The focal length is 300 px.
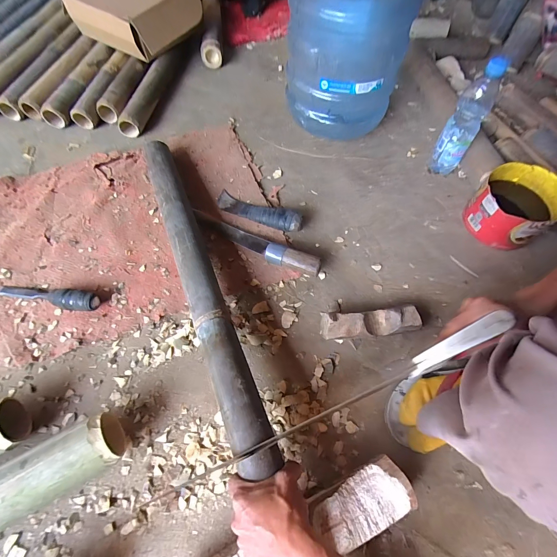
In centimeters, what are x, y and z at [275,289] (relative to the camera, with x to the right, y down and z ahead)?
(-0.6, 2.0, 58.2)

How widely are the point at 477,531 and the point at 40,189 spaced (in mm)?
995

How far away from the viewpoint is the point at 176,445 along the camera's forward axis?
459 mm

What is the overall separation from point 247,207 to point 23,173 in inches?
20.73

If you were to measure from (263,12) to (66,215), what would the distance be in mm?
942

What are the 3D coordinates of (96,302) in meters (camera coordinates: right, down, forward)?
(-0.313, 0.042, 0.523)

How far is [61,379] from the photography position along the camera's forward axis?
1.612 feet

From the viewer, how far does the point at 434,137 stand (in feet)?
2.515

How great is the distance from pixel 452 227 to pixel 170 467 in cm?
68.5

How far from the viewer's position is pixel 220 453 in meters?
0.448

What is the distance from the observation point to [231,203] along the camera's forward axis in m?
0.657

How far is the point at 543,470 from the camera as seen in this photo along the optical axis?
0.453ft

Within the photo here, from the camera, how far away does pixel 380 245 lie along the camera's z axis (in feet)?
2.067

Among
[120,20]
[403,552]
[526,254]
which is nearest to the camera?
[403,552]

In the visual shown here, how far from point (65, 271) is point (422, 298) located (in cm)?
67.8

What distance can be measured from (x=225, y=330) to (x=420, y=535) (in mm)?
391

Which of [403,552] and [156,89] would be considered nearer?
[403,552]

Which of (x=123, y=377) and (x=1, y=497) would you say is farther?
(x=123, y=377)

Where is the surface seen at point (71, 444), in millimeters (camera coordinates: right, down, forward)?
(-259, 208, 382)

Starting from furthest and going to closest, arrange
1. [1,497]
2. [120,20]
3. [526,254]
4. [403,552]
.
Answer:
1. [120,20]
2. [526,254]
3. [403,552]
4. [1,497]

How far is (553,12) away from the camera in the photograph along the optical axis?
0.708 meters

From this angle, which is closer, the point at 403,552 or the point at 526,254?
the point at 403,552

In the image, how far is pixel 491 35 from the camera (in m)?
0.878
